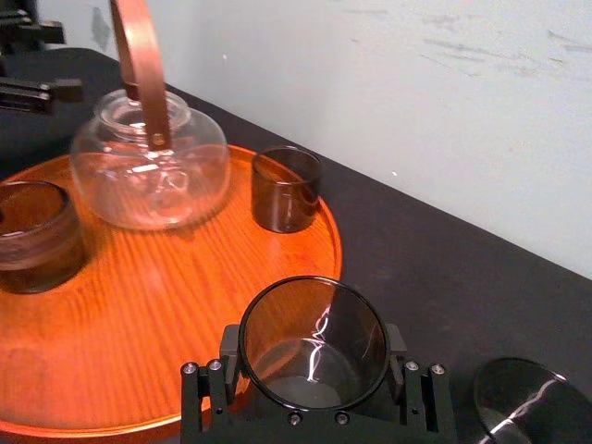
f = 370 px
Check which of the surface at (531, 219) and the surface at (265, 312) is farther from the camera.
the surface at (531, 219)
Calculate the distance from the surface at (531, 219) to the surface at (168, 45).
approx. 58.4 centimetres
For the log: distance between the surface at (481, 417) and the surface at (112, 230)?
approx. 31.8 centimetres
